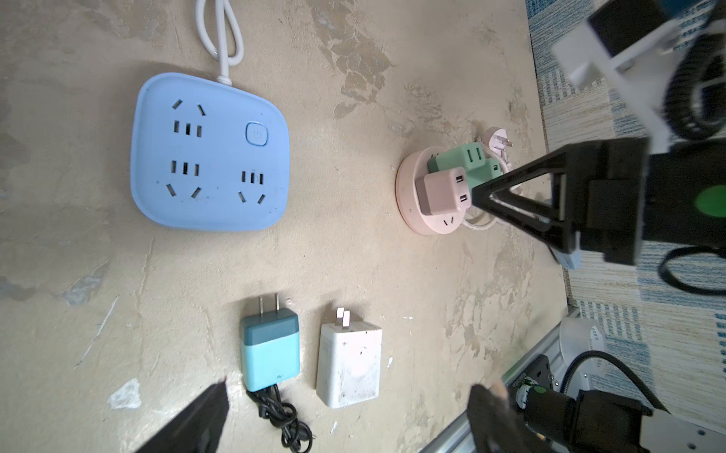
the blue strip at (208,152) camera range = 16.2 centimeters.
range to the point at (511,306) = 43.6 centimeters.
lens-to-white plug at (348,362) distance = 21.8 centimeters.
